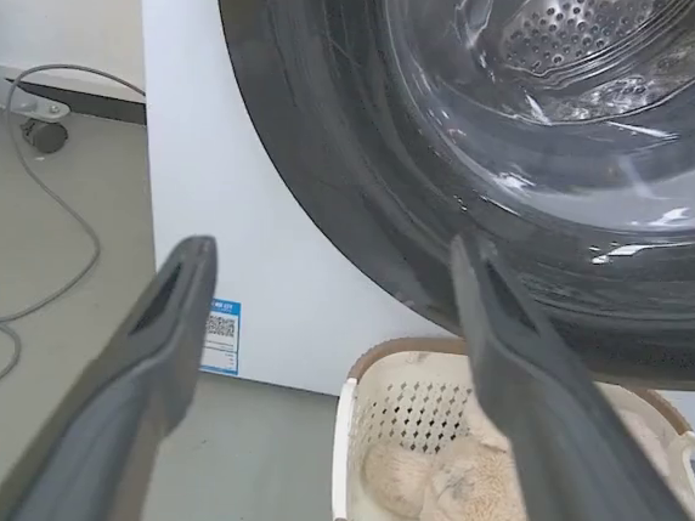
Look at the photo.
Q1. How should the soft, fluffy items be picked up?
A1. Pinch a fold of the fabric gently and lift slowly so it doesn't snag.

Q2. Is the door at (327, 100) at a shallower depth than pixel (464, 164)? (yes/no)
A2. Yes.

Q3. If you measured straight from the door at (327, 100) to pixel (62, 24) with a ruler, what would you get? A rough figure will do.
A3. Approximately 82 cm.

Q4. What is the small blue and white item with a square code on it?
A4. A QR code sticker

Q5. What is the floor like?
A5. The floor is smooth and plain, in a greenish grey.

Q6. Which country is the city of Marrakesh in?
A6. Morocco

